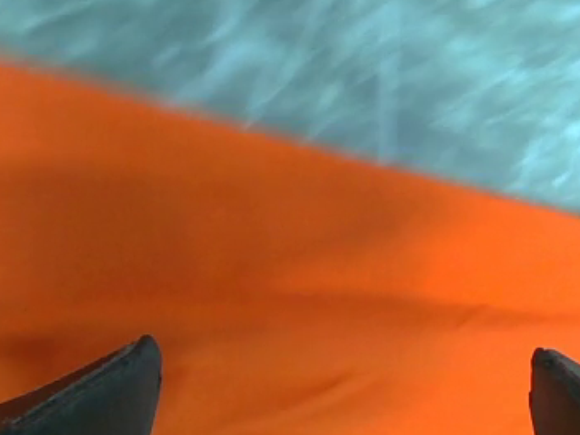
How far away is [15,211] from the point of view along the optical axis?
0.157 metres

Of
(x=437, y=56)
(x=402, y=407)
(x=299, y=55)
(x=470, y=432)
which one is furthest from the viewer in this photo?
(x=470, y=432)

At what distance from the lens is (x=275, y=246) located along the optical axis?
0.621ft

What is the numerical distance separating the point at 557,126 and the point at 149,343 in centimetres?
16.6

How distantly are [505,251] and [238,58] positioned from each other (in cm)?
12.2

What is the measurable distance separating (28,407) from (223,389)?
3.38 inches

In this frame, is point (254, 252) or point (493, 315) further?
point (493, 315)

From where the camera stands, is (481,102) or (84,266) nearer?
(84,266)

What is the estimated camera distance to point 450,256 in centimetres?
22.1

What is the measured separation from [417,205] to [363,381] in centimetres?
6.2

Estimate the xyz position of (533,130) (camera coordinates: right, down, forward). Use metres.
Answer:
(0.087, -0.031, 0.226)

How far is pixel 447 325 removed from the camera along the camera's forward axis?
0.740 feet

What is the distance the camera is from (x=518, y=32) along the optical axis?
8.30 inches

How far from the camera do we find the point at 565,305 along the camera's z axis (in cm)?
25.6

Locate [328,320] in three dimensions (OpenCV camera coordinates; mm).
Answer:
(12, 32, 201)

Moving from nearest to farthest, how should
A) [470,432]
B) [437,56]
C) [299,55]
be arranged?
[299,55] → [437,56] → [470,432]

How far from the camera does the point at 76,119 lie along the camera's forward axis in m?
0.159

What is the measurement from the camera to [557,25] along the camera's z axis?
218 millimetres

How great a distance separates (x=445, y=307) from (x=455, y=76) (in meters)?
0.079

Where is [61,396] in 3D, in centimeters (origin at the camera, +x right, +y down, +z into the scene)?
(-3.8, 3.0, 11.1)

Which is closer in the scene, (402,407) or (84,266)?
(84,266)

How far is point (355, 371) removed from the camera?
209 mm

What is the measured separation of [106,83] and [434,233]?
113 millimetres
